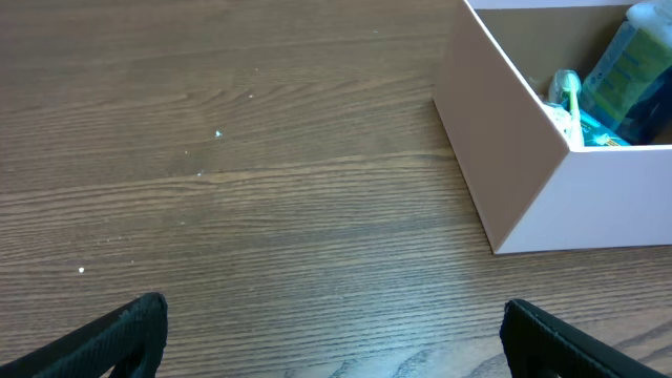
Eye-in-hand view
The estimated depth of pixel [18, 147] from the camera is thirty-one centimetres.
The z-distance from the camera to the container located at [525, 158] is twenty centimetres.
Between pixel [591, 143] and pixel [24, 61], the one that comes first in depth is pixel [591, 143].
